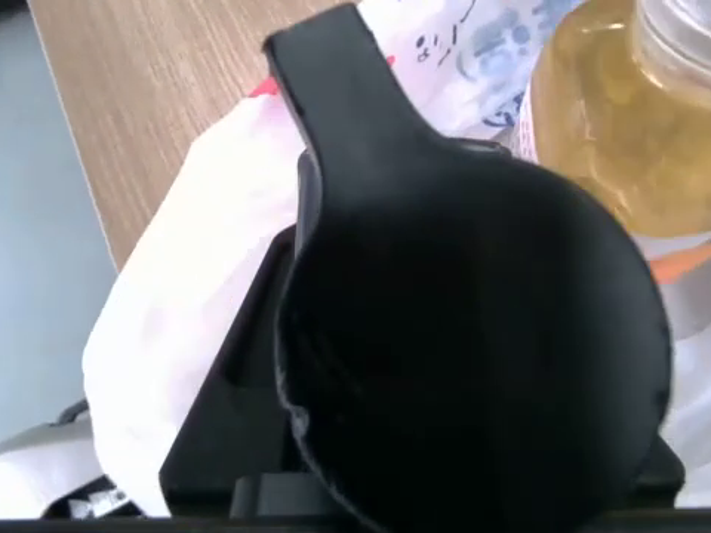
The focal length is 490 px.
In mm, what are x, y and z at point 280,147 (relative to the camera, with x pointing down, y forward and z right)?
(-38, 153, -24)

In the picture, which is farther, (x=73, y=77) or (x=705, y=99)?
(x=73, y=77)

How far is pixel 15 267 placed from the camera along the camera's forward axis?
1049 mm

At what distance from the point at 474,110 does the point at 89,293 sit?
40.58 inches

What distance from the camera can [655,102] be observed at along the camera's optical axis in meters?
0.096

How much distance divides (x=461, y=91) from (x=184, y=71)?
193mm

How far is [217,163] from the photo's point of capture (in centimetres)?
14.6

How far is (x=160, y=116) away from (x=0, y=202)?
108.7cm

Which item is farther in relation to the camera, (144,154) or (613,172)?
(144,154)

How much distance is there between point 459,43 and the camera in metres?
0.200

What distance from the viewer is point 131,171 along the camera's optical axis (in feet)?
0.929

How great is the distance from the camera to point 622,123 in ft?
0.334

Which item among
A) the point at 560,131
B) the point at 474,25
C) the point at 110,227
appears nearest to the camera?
the point at 560,131

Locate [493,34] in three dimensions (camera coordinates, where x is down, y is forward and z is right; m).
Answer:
(-0.099, 0.207, 0.059)

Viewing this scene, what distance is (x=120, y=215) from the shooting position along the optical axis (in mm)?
272

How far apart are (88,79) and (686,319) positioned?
37.0 centimetres

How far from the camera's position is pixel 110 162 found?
28.7 cm

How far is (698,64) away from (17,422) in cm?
117.6

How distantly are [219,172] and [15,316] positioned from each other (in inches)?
43.85

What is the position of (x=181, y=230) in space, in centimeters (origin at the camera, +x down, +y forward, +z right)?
(-1.1, 14.5, -5.3)

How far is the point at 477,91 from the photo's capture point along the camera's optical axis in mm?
209

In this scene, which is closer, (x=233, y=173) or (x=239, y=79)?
(x=233, y=173)

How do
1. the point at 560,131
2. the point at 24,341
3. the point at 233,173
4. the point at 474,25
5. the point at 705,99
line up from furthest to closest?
1. the point at 24,341
2. the point at 474,25
3. the point at 233,173
4. the point at 560,131
5. the point at 705,99
